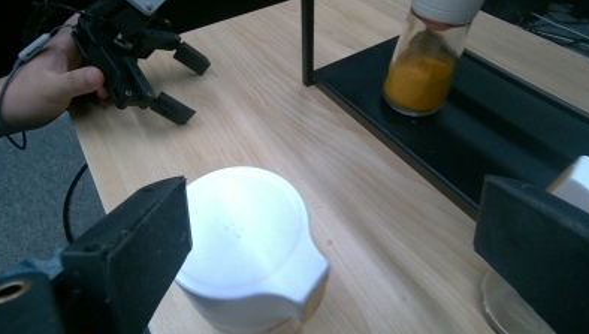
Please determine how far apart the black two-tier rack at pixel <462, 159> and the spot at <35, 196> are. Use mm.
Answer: about 1238 mm
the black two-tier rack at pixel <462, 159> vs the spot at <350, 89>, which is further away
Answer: the spot at <350, 89>
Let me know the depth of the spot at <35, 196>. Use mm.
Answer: about 1042 mm
